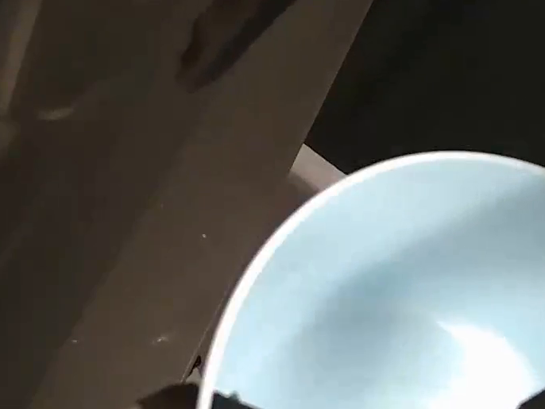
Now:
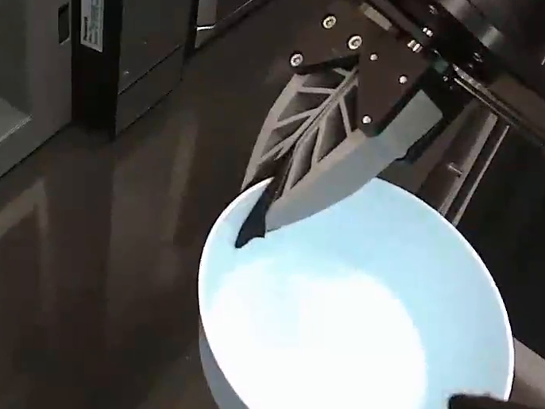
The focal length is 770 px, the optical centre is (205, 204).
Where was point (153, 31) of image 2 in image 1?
out of view
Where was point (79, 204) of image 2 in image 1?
out of view
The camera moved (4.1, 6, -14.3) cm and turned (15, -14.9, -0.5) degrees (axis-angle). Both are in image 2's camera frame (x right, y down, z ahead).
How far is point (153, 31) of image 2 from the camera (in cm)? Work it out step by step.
In image 1: out of view, so can't triangulate
Depth ≈ 53.9 cm
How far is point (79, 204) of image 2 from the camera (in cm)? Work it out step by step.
In image 1: out of view, so can't triangulate
Depth ≈ 54.4 cm
